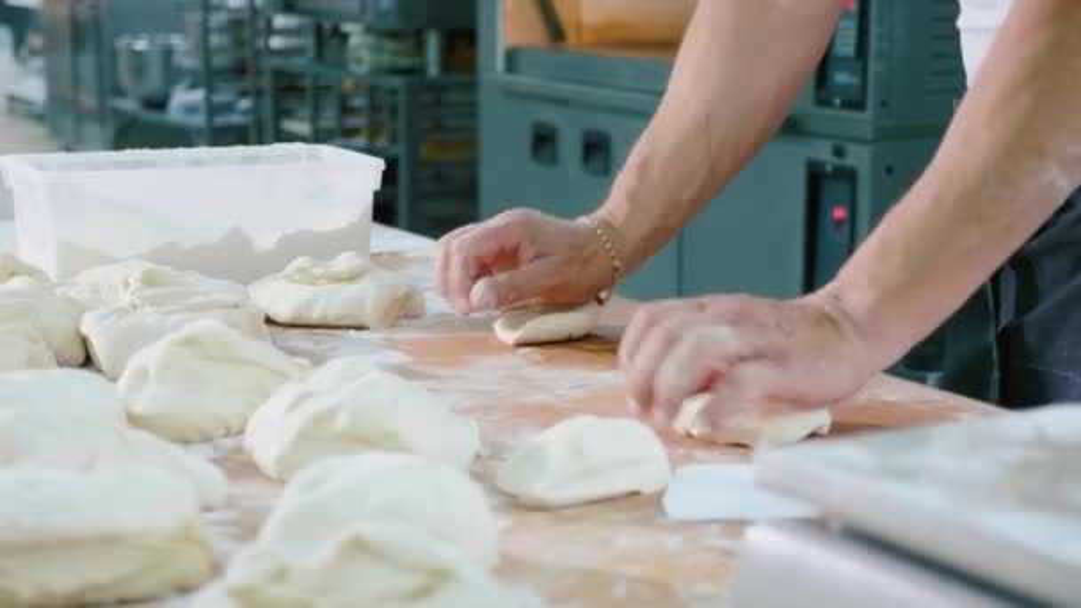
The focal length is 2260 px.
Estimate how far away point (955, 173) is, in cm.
123.9
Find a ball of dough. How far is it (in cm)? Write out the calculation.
Position in the image: (354, 420)
Edges: (248, 424), (470, 420)
Apparent span = √((470 - 248)² + (424 - 420)²) = 222 px
Actual span ≈ 11.9 cm
Distance from the camera = focal length · actual span / apparent span = 2260 · 11.9 / 222 = 121.1 cm
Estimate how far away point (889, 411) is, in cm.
133.6
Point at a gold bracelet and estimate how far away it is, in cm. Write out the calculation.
Position in the image: (610, 249)
Edges: (600, 219), (614, 294)
Apparent span = √((614 - 600)² + (294 - 219)²) = 76 px
Actual span ≈ 5.3 cm
Distance from the camera = focal length · actual span / apparent span = 2260 · 5.3 / 76 = 157.6 cm
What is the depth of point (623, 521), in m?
1.155
